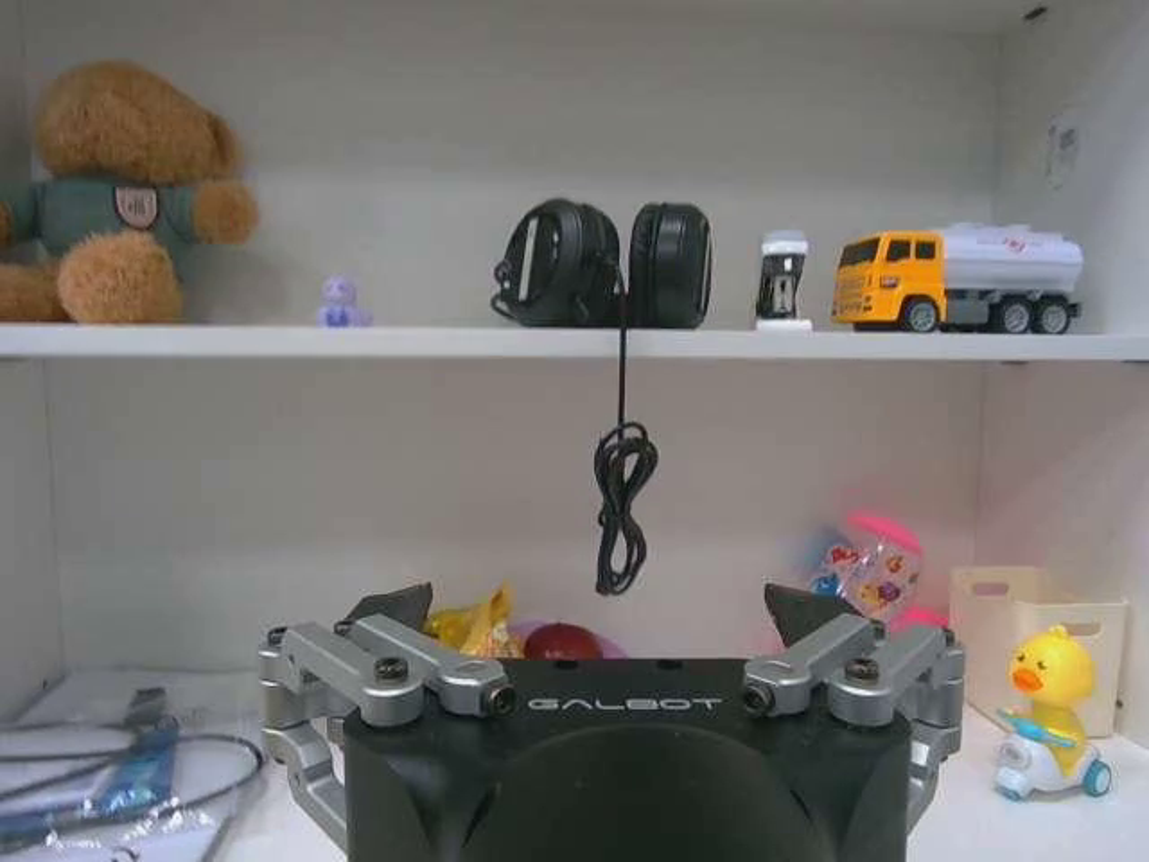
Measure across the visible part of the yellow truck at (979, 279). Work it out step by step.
True size: about 20.1 cm
Opposite edges: (836, 278), (1078, 281)
Size in pixels = sqrt((1078 - 836)^2 + (281 - 278)^2) = 242 px
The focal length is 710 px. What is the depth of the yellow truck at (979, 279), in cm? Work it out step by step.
Distance from the camera = focal length * true size / size in pixels = 710 * 20.1 / 242 = 59.0 cm
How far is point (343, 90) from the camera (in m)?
0.661
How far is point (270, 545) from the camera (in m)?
0.696
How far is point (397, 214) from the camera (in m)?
0.678
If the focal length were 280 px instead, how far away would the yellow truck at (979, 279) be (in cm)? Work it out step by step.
Distance from the camera = focal length * true size / size in pixels = 280 * 20.1 / 242 = 23.3 cm
